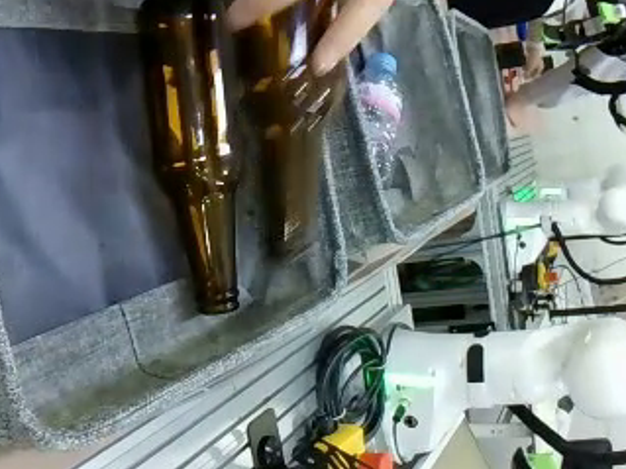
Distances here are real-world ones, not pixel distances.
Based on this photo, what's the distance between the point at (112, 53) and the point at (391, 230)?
Approximately 22.9 centimeters

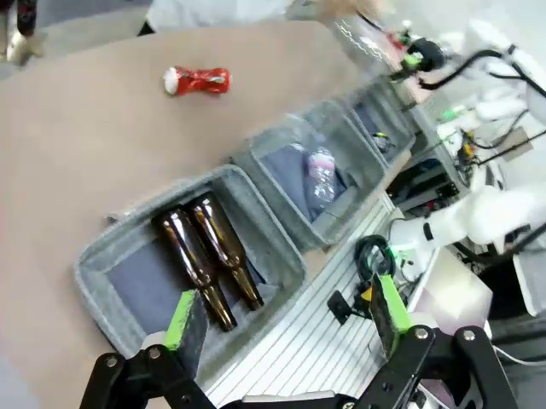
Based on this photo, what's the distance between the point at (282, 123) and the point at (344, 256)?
Approximately 46.8 centimeters

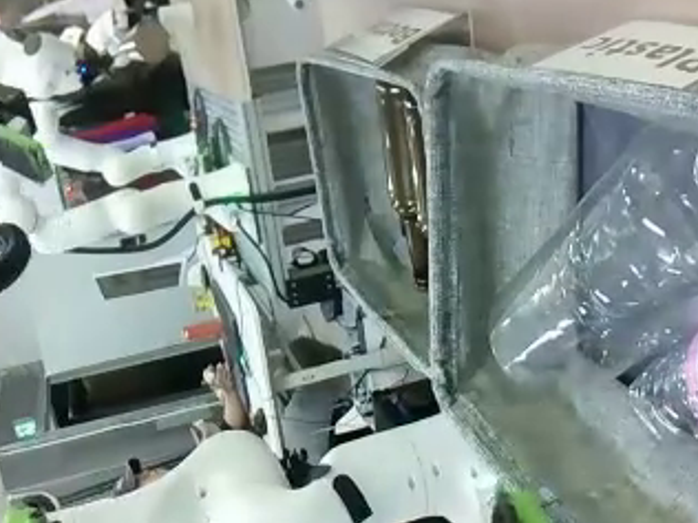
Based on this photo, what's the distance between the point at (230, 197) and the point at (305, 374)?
Approximately 72.3 centimeters

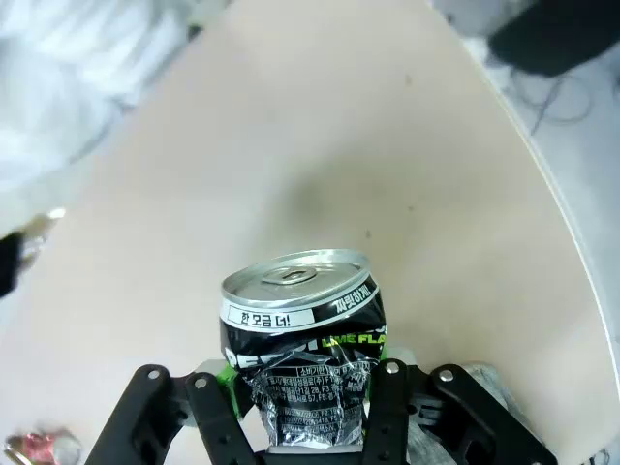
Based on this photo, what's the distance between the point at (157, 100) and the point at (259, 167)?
Approximately 9.6 centimeters

